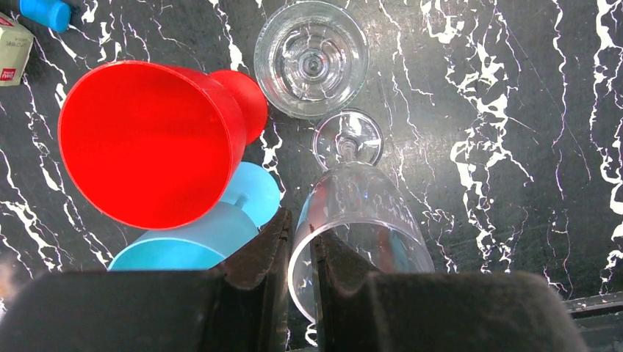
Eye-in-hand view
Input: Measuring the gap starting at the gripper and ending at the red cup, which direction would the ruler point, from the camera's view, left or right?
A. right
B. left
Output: B.
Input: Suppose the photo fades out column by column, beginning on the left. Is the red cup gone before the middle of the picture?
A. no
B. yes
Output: B.
